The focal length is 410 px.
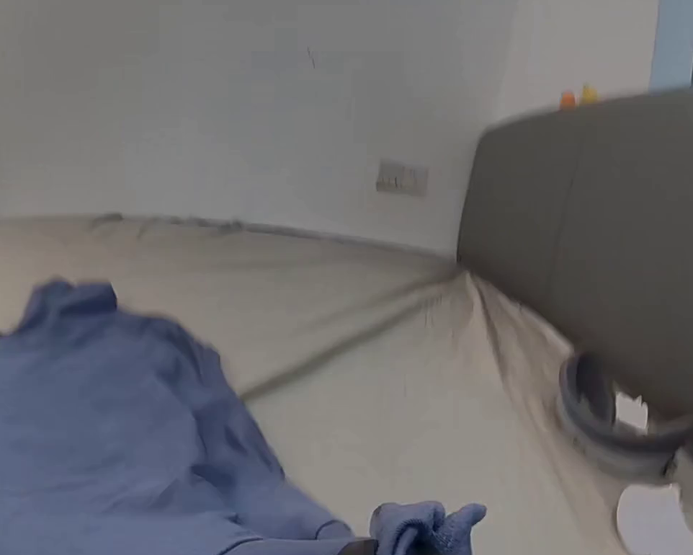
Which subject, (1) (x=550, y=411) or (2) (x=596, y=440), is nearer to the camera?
(2) (x=596, y=440)

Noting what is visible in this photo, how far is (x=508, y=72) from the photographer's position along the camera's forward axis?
1.32 metres

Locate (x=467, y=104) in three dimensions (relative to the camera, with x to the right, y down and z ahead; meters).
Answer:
(0.408, -0.632, 1.361)

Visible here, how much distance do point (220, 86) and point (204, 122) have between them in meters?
0.14

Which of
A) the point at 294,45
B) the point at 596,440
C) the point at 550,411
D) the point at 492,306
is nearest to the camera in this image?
the point at 596,440

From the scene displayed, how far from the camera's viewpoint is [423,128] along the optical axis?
1386mm

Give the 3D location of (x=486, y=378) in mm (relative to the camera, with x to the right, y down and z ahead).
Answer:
(180, 126, 492)

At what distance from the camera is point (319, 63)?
1329 millimetres

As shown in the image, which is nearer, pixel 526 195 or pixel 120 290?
pixel 120 290

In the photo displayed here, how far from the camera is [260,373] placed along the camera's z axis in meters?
0.44

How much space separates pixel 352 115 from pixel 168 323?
112.8 centimetres

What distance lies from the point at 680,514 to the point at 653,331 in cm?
30.1

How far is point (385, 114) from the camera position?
1.38m

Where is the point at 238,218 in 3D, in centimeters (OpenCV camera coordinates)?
(-38.7, -22.2, 145.1)

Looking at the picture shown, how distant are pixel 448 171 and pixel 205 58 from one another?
952 mm

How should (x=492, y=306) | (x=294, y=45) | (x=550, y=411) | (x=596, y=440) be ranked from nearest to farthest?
(x=596, y=440)
(x=550, y=411)
(x=492, y=306)
(x=294, y=45)

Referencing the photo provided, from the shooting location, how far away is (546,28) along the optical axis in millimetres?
1055

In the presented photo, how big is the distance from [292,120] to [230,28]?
426 millimetres

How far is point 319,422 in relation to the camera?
0.36m

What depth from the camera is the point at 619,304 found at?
0.54m

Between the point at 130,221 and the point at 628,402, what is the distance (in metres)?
1.47

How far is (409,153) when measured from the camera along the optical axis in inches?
55.45

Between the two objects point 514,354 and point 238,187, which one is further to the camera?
point 238,187
